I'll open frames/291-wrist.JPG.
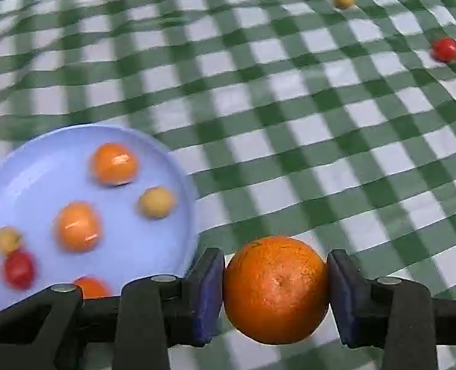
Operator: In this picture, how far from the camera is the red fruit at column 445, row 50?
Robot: about 47.0 cm
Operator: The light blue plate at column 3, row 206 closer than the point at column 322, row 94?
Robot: yes
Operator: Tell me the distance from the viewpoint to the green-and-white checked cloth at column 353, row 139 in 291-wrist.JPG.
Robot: about 42.1 cm
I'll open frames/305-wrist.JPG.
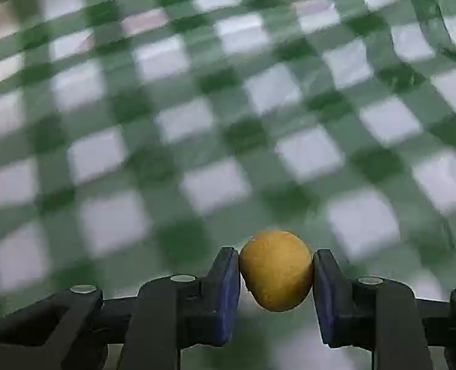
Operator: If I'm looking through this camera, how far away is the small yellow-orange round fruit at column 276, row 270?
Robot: about 12.8 cm
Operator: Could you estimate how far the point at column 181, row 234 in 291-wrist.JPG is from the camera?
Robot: about 36.1 cm
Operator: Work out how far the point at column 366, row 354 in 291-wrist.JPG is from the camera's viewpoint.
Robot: about 31.2 cm
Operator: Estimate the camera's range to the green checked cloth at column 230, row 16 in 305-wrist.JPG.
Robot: about 33.1 cm
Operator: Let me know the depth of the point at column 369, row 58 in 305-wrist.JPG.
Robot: about 31.1 cm
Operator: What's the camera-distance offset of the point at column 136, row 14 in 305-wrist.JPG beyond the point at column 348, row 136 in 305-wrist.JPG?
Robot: about 8.1 cm
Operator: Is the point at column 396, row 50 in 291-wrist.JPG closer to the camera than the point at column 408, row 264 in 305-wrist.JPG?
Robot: no
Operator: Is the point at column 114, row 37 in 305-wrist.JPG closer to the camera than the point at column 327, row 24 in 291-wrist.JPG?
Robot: yes
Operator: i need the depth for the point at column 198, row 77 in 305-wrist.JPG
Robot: about 30.8 cm
